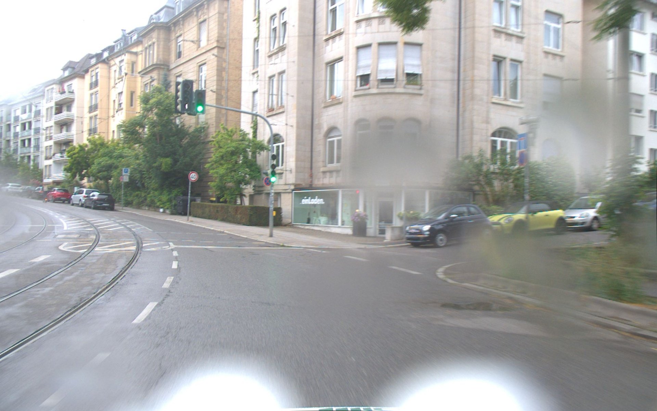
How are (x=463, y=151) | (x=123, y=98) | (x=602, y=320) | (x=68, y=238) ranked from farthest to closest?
1. (x=123, y=98)
2. (x=463, y=151)
3. (x=68, y=238)
4. (x=602, y=320)

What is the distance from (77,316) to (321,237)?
18.9m

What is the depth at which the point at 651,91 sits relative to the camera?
39.2 meters

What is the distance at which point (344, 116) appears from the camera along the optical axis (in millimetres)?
30516

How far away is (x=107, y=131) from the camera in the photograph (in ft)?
226

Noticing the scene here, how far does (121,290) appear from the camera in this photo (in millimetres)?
9748

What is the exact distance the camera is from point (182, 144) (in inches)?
1778

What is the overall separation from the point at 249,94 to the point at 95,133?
3698 cm

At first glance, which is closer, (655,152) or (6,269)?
(6,269)

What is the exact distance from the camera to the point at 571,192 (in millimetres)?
29201

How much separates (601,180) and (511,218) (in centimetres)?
711

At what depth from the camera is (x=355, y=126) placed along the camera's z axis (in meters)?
28.9

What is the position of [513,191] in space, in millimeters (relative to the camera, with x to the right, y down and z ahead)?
(8840, -502, 27126)

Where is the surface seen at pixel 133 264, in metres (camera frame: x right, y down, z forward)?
(-5.16, 1.54, 14.23)

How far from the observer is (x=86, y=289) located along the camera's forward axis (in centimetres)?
1013

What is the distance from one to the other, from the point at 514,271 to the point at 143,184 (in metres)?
44.1

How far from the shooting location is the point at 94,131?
69.9 metres

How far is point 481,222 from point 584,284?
1224 centimetres

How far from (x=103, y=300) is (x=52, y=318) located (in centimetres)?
130

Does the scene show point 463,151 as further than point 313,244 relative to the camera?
Yes

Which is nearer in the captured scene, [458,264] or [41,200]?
[458,264]

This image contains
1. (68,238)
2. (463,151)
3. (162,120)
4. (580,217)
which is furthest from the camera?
(162,120)

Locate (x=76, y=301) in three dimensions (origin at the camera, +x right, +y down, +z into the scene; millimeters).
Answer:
(-4145, 1515, 8881)
